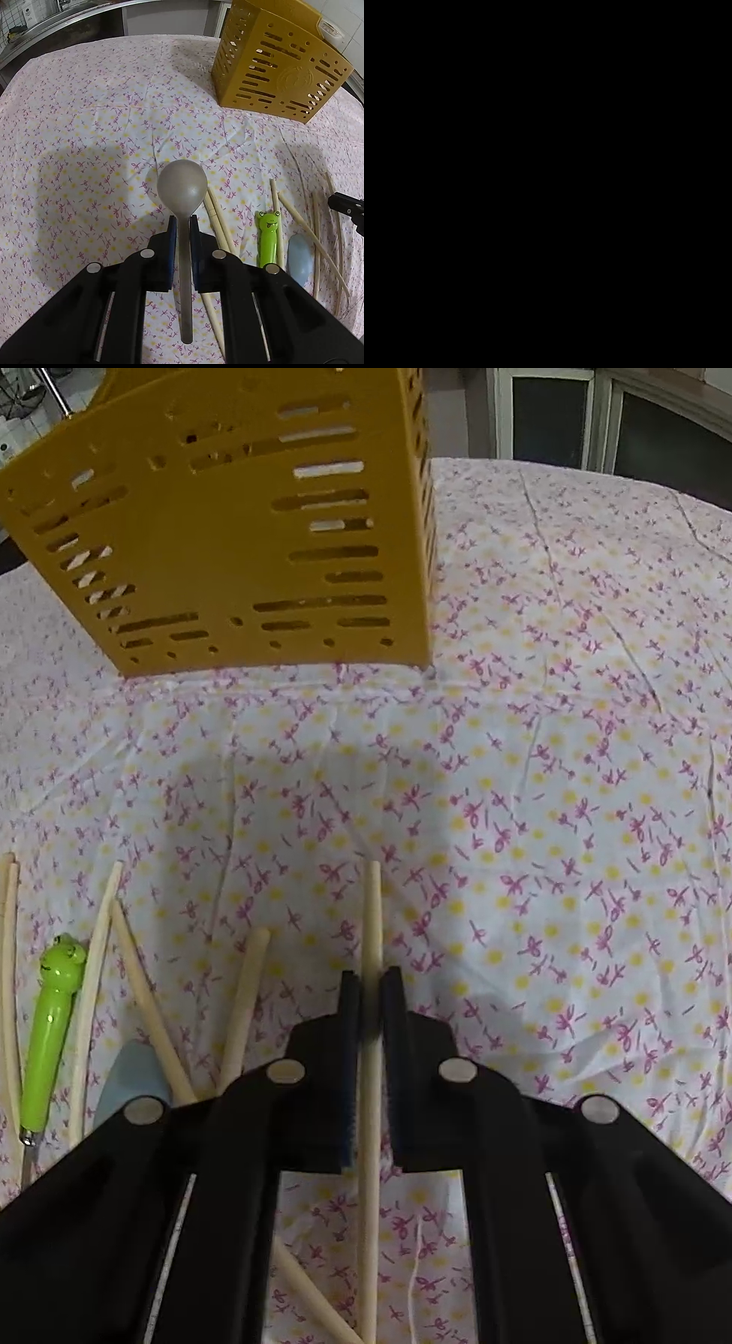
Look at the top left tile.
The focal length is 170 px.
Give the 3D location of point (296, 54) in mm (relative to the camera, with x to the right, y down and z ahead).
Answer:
(111, -123, 103)

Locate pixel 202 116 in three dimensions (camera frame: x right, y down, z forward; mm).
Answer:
(22, -71, 178)

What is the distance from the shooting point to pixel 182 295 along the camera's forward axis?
110 millimetres

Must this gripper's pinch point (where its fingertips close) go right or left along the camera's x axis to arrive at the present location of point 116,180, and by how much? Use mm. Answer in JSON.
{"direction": "left", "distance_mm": 57}

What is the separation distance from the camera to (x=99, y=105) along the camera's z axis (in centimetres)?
16.9

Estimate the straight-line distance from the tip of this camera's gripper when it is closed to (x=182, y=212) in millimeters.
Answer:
12

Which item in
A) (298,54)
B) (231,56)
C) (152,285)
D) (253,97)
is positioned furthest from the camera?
(253,97)

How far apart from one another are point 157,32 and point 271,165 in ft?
3.098

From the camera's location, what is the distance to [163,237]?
0.097 m

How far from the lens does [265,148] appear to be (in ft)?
0.578

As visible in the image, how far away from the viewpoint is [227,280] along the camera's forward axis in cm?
6.2

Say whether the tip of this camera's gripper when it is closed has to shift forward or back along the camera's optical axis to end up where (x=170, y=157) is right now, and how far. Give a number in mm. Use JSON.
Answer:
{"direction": "forward", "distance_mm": 28}

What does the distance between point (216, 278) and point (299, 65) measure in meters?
0.200

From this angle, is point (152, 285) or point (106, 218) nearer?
point (152, 285)

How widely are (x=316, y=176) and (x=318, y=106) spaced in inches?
3.96

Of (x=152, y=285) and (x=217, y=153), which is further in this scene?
(x=217, y=153)

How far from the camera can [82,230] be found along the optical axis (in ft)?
0.420

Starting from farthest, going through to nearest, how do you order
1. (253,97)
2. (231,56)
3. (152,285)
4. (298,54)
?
(253,97) → (231,56) → (298,54) → (152,285)

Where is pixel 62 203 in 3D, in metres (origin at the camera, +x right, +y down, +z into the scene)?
(-0.110, 0.021, 0.132)

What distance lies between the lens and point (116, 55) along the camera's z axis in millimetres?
207

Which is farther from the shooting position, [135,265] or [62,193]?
[62,193]

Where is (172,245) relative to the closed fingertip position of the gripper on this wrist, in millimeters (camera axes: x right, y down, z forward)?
(-5, 3, -41)

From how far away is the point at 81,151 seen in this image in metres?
0.149

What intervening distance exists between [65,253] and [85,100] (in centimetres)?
17.1

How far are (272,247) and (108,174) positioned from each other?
16.3 centimetres

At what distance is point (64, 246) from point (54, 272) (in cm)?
3.1

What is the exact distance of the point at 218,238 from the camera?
141 mm
